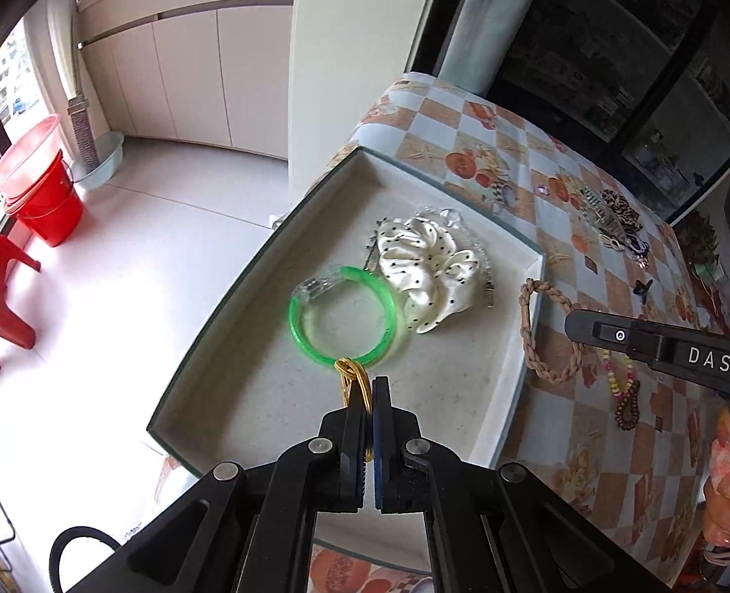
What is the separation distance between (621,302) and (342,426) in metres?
0.417

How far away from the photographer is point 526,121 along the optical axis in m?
0.472

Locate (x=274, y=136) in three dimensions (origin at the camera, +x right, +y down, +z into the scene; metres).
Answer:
(-0.302, -0.530, 0.876)

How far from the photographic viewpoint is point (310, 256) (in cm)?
24.4

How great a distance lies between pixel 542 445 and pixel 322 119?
757 millimetres

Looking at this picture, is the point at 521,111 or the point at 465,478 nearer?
the point at 465,478

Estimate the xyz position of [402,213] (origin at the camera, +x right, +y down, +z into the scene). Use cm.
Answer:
(3.6, -7.9, 28.0)

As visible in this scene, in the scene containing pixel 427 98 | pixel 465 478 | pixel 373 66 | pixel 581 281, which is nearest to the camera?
pixel 465 478

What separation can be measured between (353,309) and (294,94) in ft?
2.091

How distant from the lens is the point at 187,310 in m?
0.778

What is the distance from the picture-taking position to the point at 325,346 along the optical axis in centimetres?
21.4

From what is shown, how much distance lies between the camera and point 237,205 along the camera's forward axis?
93.8 centimetres

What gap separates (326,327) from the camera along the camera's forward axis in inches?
8.68

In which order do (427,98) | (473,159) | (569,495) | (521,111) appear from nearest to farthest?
(569,495) < (473,159) < (427,98) < (521,111)

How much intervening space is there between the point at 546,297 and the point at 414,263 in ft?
0.588

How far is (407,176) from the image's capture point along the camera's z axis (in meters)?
0.271

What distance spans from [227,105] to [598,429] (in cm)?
118.3

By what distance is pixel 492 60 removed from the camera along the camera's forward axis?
0.406 m

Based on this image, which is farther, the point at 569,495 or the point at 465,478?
the point at 569,495

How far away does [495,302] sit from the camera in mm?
259

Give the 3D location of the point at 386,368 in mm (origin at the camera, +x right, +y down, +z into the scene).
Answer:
(15, 52, 215)

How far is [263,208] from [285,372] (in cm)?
87.1
